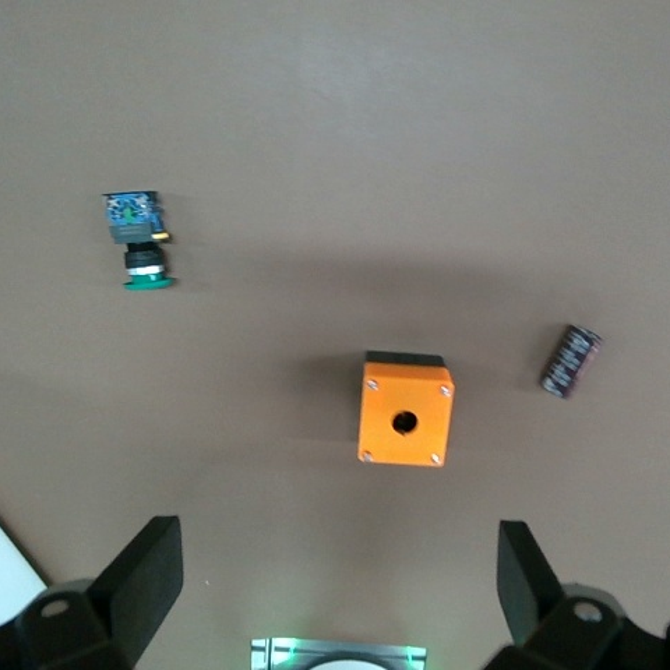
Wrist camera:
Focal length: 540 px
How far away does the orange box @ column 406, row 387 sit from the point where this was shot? 43.8 cm
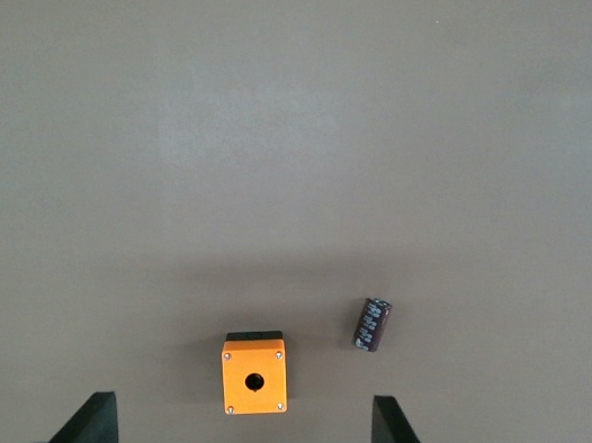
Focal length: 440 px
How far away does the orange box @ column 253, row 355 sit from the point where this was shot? 49.7 cm
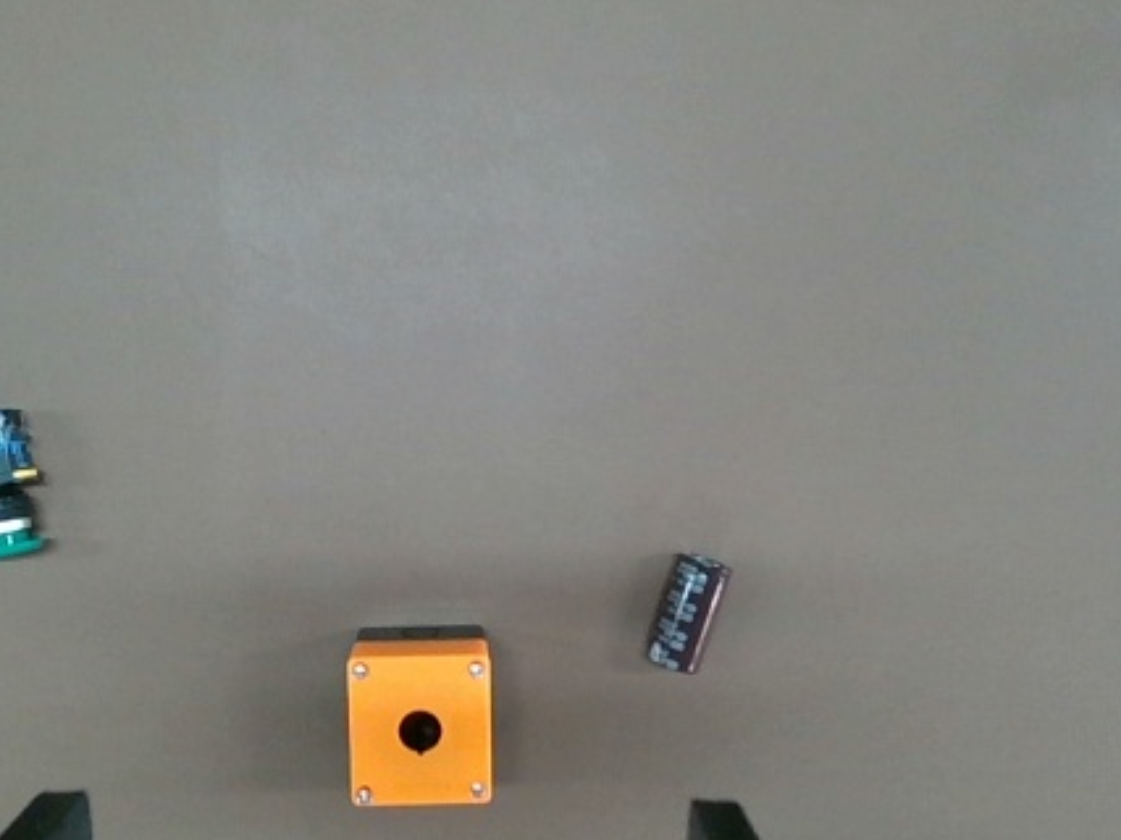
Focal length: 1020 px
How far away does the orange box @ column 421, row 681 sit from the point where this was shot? 51.5 cm
